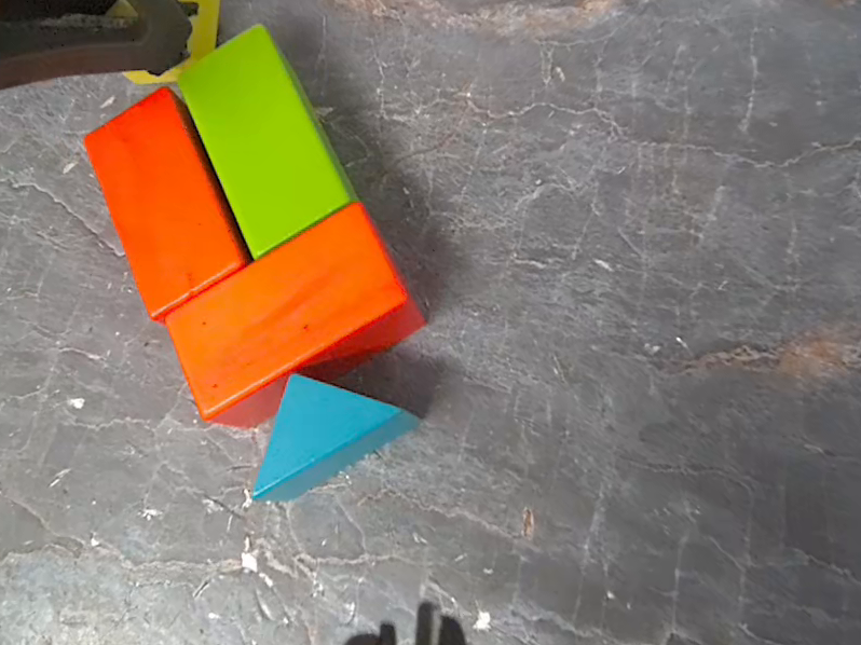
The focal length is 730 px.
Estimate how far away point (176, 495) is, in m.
0.210
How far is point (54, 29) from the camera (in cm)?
18.7
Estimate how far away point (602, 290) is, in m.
0.199
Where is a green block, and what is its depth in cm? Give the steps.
Pixel: (258, 128)
Opposite edges: (211, 164), (313, 113)
Apparent size = √((313 - 211)² + (164 - 113)²) = 114 px
Physical size ≈ 3.1 cm
Distance = focal length × physical size / apparent size = 730 × 3.1 / 114 = 19.9 cm
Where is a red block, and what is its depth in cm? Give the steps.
Pixel: (172, 214)
Opposite edges: (113, 224), (215, 180)
Apparent size = √((215 - 113)² + (224 - 180)²) = 111 px
Physical size ≈ 3.1 cm
Distance = focal length × physical size / apparent size = 730 × 3.1 / 111 = 20.4 cm
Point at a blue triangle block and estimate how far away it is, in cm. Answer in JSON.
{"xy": [337, 425], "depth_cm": 17.5}
